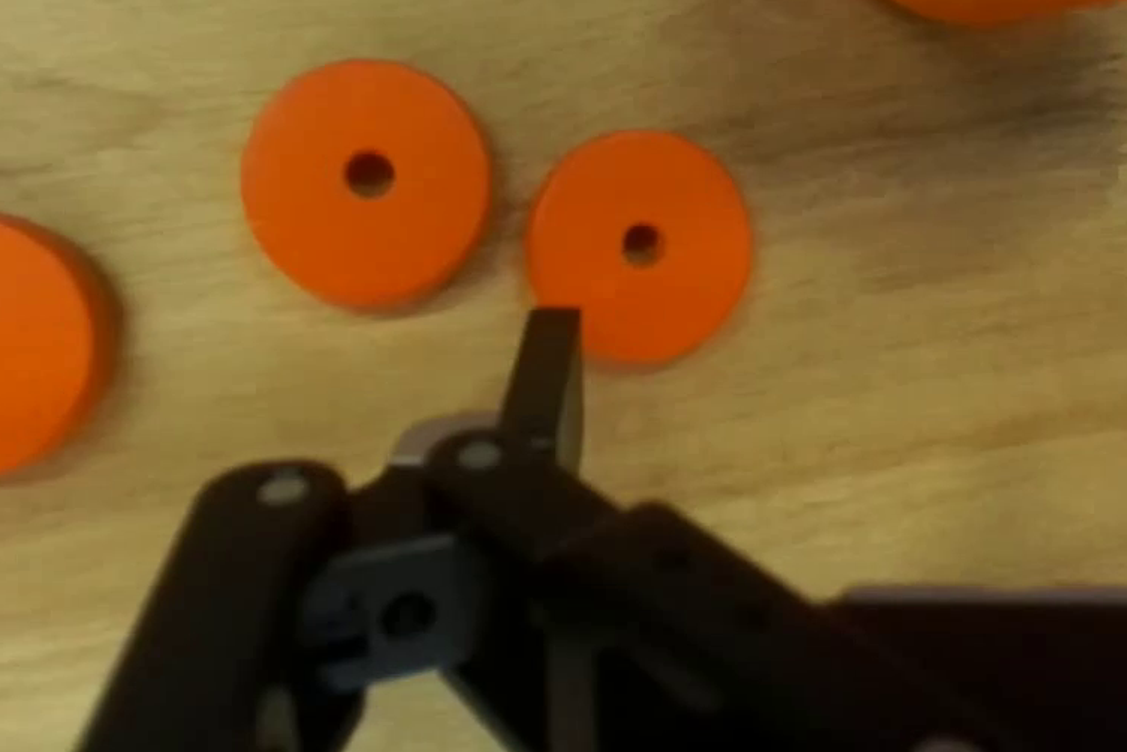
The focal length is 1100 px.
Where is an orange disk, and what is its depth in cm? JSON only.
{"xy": [639, 216], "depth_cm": 17.3}
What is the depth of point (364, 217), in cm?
16.3
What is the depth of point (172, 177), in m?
0.166
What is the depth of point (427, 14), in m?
0.176
